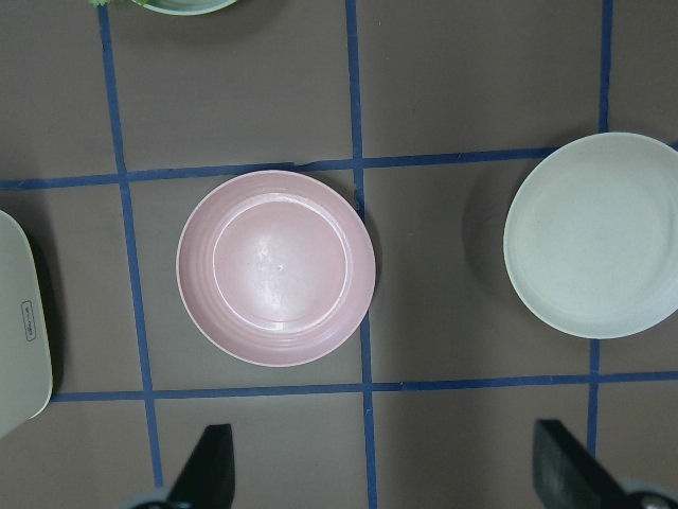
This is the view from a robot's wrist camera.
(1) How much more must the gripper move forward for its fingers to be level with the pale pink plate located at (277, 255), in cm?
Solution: 36.0
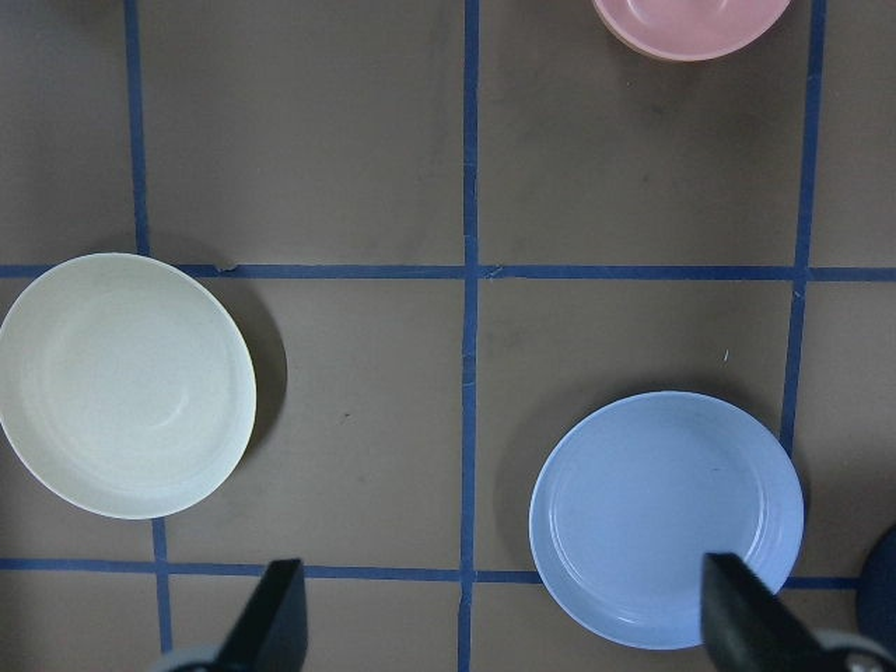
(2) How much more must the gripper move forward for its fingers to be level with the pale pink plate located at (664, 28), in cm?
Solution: 31.2
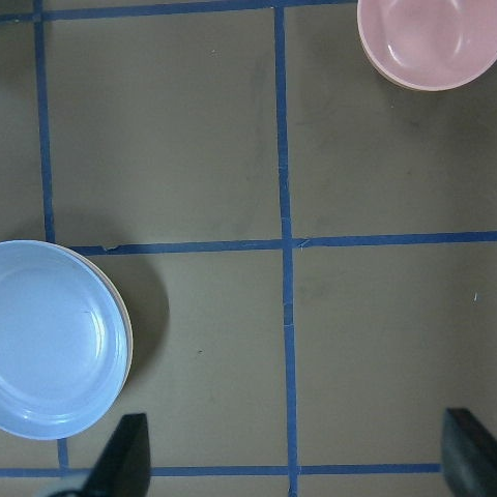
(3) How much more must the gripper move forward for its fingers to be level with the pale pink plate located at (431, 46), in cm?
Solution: 33.5
